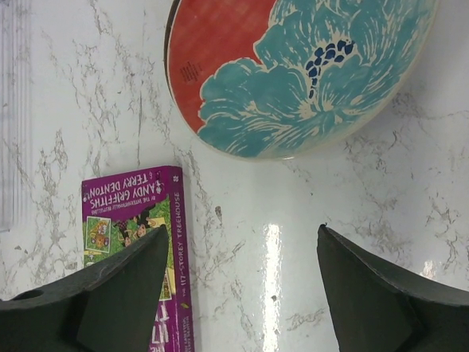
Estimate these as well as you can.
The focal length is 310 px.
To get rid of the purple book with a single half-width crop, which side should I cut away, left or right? Left.
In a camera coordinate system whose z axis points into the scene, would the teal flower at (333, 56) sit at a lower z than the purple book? Yes.
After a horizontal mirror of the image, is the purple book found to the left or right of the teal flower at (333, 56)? Right.
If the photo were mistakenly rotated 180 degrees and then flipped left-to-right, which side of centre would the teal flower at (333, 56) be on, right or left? Right.
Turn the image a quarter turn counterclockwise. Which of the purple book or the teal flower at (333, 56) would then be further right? The purple book.
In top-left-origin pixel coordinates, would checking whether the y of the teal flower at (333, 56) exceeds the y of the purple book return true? No.
